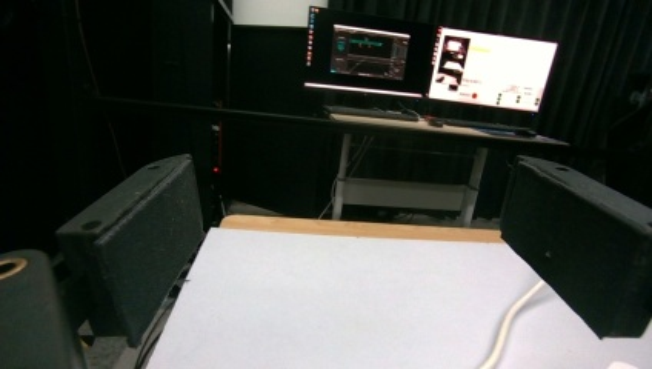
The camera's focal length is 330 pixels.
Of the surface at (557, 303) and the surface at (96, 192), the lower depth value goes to the surface at (557, 303).
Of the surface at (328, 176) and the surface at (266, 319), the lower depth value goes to the surface at (266, 319).
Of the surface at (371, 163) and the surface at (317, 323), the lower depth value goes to the surface at (317, 323).
